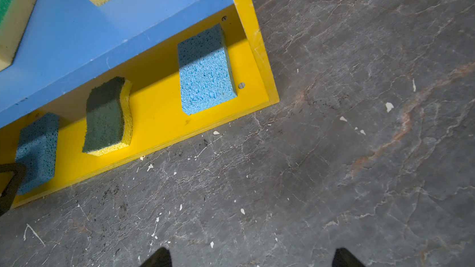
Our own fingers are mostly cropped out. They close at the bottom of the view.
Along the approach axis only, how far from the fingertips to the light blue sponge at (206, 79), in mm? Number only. 212
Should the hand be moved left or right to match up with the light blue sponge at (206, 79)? left
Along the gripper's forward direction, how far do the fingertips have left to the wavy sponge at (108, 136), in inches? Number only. 7.4
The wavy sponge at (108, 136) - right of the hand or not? no
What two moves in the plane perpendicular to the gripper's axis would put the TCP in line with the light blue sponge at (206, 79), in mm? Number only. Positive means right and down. -69, -49
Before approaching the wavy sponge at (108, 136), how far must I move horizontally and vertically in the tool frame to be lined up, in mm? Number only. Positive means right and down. -212, 22
